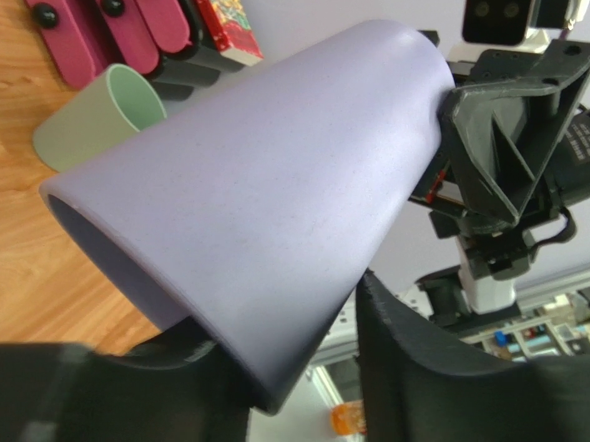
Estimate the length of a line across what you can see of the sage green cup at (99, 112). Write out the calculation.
Physical size ≈ 14.3 cm
Edges: (34, 148), (150, 85)
Apparent size = sqrt((150 - 34)^2 + (148 - 85)^2) = 132 px
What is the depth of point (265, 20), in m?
0.691
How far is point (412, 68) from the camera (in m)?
0.140
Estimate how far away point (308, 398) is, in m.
0.842
